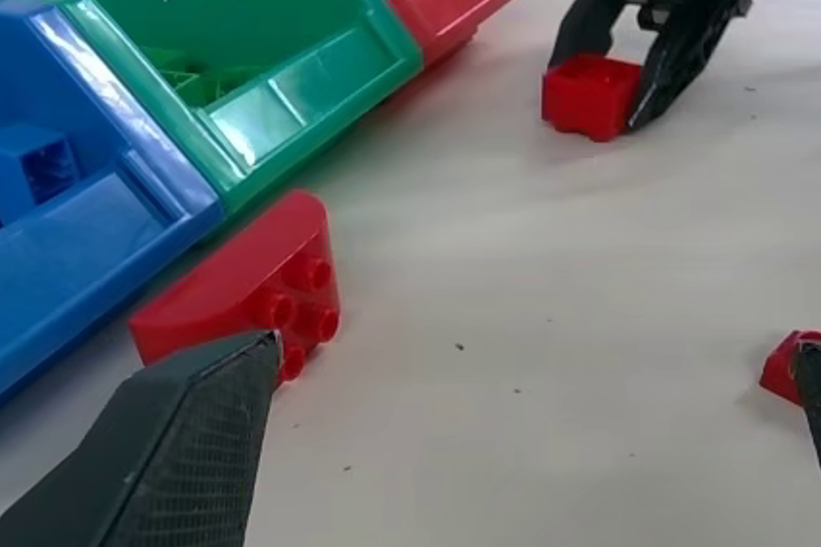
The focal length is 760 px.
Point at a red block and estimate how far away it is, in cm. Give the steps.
Location: (268, 278)
Endpoints: (213, 257), (301, 369)
Size in pixels = √((301 − 213)² + (369 − 257)²) = 142 px
Physical size ≈ 3.6 cm
Distance = focal length × physical size ÷ size in pixels = 760 × 3.6 ÷ 142 = 19.3 cm
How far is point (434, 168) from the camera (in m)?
0.284
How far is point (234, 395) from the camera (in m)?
0.085
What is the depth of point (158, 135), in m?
0.207
